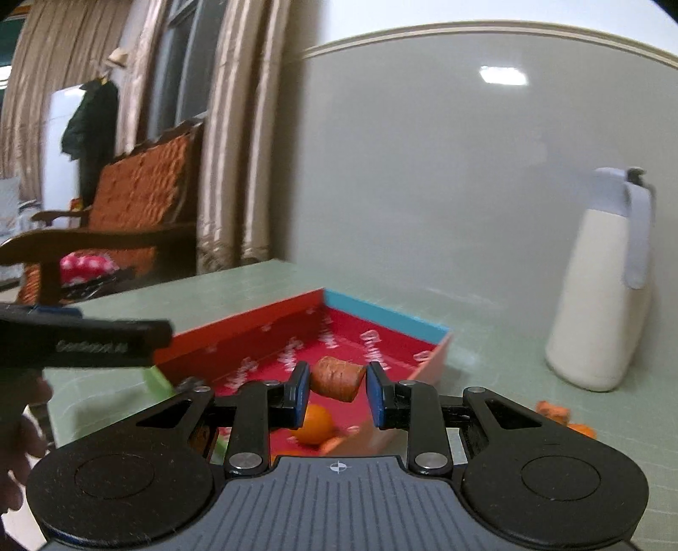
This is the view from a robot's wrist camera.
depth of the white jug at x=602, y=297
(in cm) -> 26 centimeters
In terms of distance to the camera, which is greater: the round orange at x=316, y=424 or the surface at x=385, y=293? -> the surface at x=385, y=293
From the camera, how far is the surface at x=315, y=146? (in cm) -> 67 centimeters
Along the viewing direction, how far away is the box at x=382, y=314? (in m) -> 0.34 meters
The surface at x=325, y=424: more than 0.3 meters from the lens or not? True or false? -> false
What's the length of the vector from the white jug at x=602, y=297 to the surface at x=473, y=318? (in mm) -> 253 millimeters
